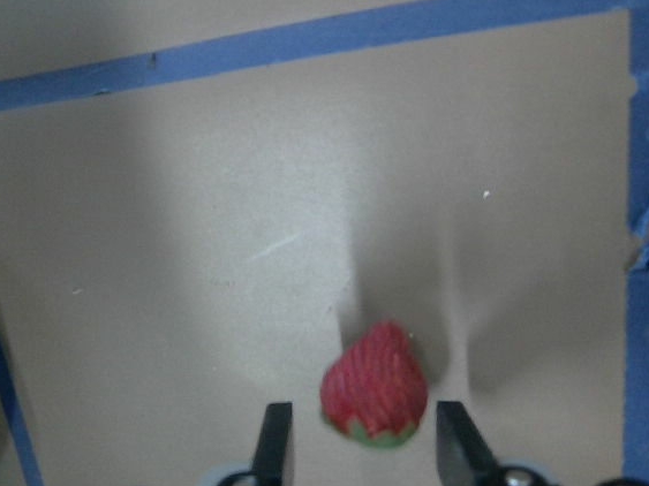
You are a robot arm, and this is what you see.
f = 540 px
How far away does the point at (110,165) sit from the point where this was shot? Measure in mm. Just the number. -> 181
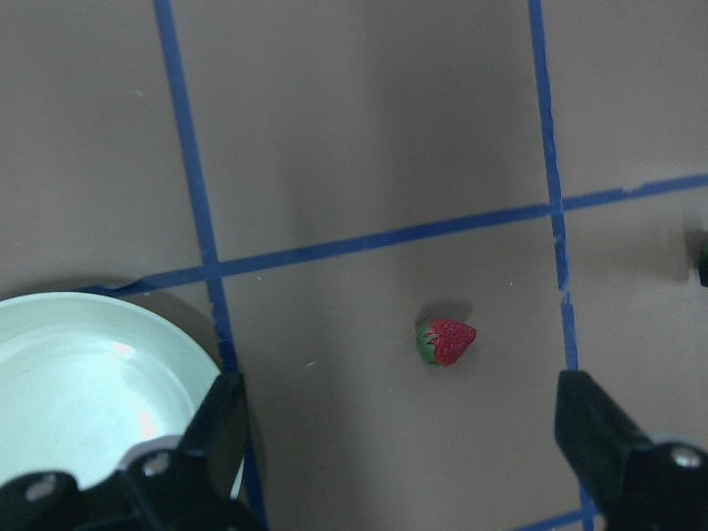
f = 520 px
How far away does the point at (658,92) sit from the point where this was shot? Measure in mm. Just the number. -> 370
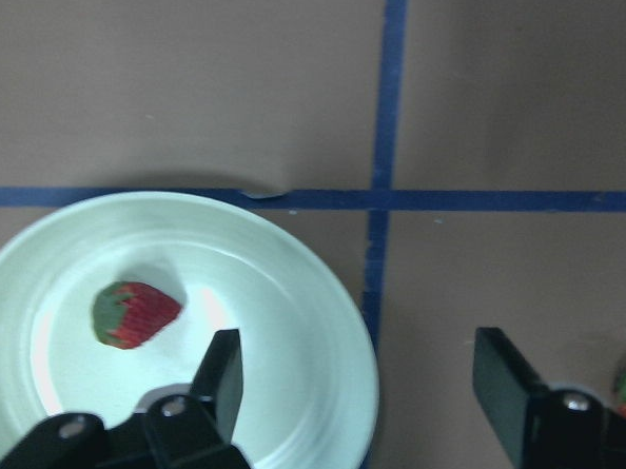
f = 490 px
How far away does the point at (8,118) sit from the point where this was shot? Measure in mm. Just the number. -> 219
